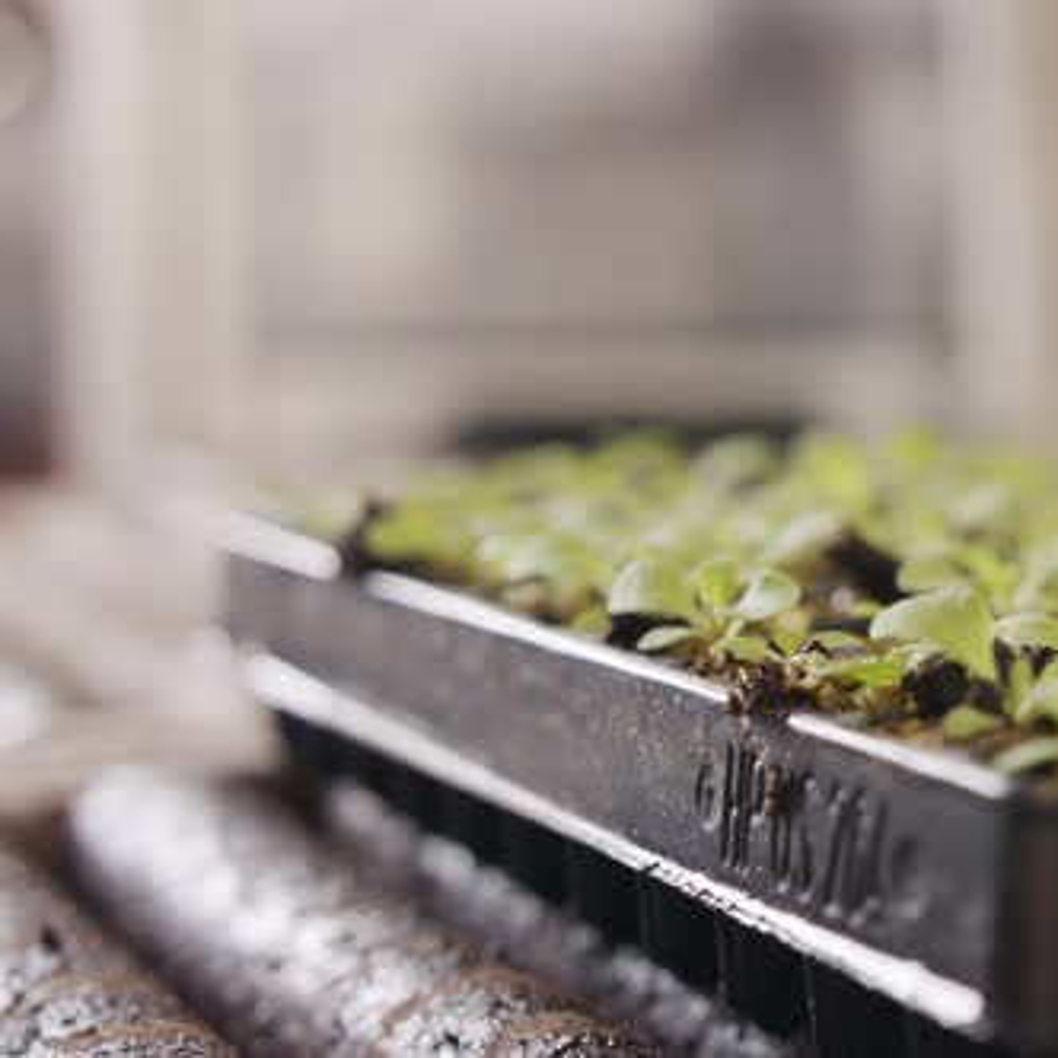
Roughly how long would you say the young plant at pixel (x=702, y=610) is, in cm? I make the young plant at pixel (x=702, y=610) about 3.0 centimetres.
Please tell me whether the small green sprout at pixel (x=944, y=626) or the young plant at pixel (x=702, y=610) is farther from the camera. The young plant.
